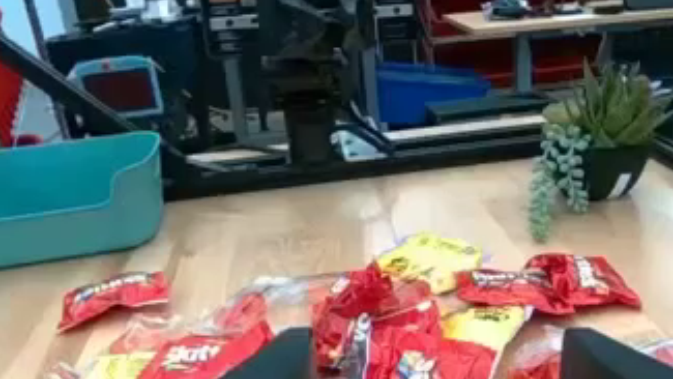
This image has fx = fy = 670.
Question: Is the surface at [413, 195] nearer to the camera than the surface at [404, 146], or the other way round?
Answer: The surface at [413, 195] is nearer the lens.

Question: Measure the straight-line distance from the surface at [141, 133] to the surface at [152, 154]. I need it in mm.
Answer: That's roughly 63 mm.

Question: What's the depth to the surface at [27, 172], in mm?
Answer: I'd say 677 mm.

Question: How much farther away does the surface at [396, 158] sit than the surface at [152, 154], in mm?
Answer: 118 mm farther.

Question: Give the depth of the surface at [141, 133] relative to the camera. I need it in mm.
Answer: That's 692 mm.

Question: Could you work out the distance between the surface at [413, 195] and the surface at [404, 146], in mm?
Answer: About 123 mm, straight-line.

